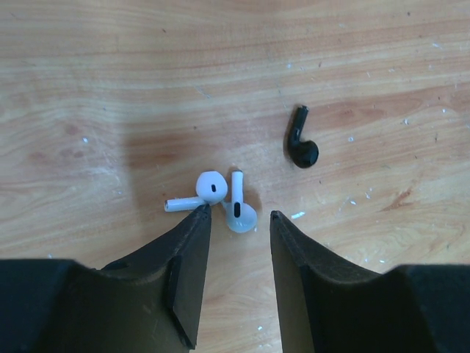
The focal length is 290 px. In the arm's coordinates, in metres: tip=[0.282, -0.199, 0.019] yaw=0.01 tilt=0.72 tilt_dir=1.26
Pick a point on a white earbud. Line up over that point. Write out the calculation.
White earbud: at (242, 218)
Where the gripper would land: (235, 212)
Error right in the image ≈ 0.004 m
Error up in the image ≈ -0.004 m
Image right, in the arm's axes = (cos(yaw), sin(yaw)) = (cos(0.01), sin(0.01)) = (1.000, 0.010)
Image up, in the arm's axes = (-sin(yaw), cos(yaw)) = (-0.010, 1.000)
Move = error right × image right + error up × image up = 0.004 × (1.000, 0.010) + (-0.004) × (-0.010, 1.000) = (0.004, -0.004) m
Target = tip + move = (0.282, -0.199) + (0.004, -0.004) = (0.286, -0.203) m
Distance to move = √(0.004² + (-0.004)²) = 0.006 m
Lined up to begin with (within 0.02 m)? 0.006 < 0.02, so yes
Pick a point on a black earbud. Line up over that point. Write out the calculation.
Black earbud: at (302, 152)
Where the gripper would land: (235, 212)
Error right in the image ≈ 0.033 m
Error up in the image ≈ 0.032 m
Image right, in the arm's axes = (cos(yaw), sin(yaw)) = (cos(0.01), sin(0.01)) = (1.000, 0.010)
Image up, in the arm's axes = (-sin(yaw), cos(yaw)) = (-0.010, 1.000)
Move = error right × image right + error up × image up = 0.033 × (1.000, 0.010) + 0.032 × (-0.010, 1.000) = (0.033, 0.032) m
Target = tip + move = (0.282, -0.199) + (0.033, 0.032) = (0.315, -0.167) m
Distance to move = √(0.033² + 0.032²) = 0.046 m
Lined up to begin with (within 0.02 m)? 0.046 ≥ 0.02, so no
